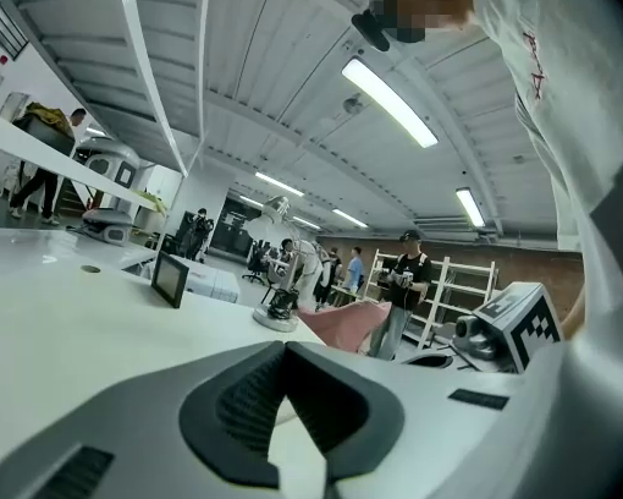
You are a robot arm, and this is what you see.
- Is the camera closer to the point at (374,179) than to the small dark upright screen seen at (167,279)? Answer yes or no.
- no
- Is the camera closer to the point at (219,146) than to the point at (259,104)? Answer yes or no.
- no
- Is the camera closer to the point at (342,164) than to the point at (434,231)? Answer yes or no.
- yes
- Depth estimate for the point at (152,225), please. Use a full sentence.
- The distance between the lens and the point at (152,225) is 3.64 metres.
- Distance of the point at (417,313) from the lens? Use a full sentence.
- In camera coordinates, the point at (417,313) has a depth of 3.98 metres.
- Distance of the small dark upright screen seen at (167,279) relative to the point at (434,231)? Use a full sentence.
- A straight line from the point at (434,231) to the small dark upright screen seen at (167,279) would be 5.05 metres long.
